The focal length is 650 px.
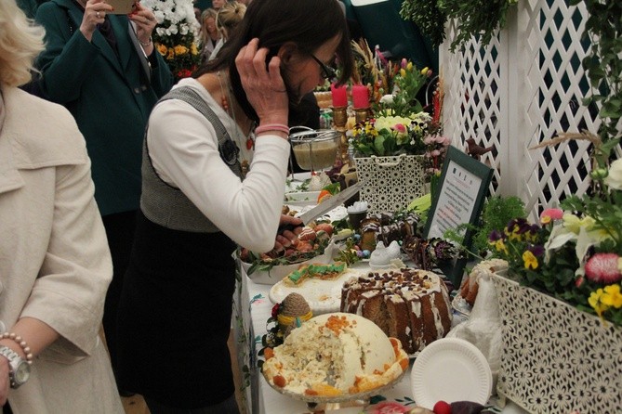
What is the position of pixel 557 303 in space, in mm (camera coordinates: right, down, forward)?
(333, 130, 882)

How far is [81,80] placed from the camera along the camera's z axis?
2039 mm

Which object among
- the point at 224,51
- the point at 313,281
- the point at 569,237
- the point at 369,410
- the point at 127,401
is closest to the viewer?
the point at 569,237

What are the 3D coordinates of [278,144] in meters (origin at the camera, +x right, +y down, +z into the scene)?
(-0.05, -0.10, 1.07)

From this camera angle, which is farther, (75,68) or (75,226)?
(75,68)

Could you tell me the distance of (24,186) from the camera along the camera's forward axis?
3.34ft

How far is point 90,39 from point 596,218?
1.69 meters

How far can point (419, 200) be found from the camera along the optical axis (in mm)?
1930

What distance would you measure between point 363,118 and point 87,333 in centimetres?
174

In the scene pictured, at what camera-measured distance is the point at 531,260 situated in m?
0.91

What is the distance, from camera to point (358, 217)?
1932mm

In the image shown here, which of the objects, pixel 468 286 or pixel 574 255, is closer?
pixel 574 255

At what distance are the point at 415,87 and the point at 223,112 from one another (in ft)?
4.50

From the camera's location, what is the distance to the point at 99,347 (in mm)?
1162

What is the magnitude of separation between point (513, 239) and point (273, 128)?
42cm

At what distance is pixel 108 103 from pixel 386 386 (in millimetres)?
1517

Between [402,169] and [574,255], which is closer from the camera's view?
[574,255]

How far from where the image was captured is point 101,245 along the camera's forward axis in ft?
3.63

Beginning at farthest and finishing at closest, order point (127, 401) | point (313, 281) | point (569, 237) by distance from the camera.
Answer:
point (127, 401) > point (313, 281) > point (569, 237)

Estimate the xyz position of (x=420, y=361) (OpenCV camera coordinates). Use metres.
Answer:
(0.18, 0.25, 1.05)

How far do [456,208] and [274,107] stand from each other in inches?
24.1

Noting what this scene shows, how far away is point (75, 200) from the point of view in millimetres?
1081

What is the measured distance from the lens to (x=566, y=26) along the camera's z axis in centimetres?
117
